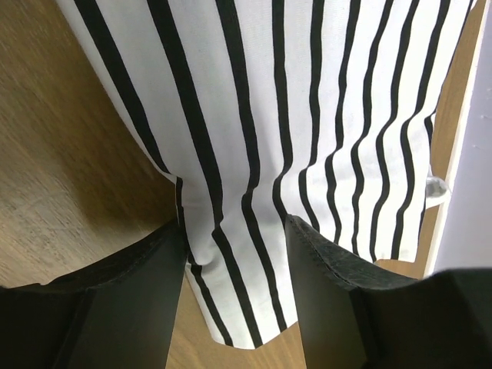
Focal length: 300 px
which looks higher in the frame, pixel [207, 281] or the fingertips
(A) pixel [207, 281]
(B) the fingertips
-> B
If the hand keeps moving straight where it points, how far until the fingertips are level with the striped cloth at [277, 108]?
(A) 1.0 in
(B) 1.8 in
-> A
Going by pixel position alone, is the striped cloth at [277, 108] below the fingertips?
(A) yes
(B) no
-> B
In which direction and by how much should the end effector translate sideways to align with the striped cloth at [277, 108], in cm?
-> right: 1.9 cm
